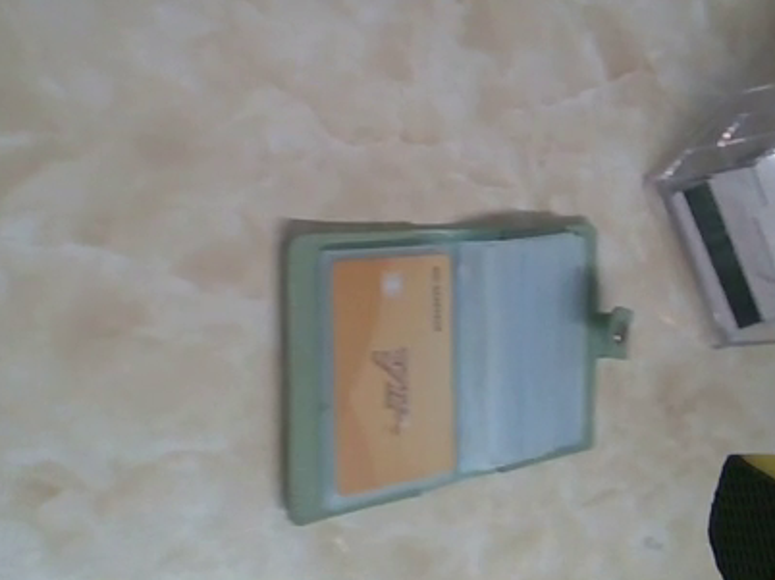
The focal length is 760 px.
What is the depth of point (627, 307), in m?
0.36
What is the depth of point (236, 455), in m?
0.26
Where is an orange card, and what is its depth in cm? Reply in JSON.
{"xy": [394, 401], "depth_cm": 28.5}
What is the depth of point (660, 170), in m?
0.38
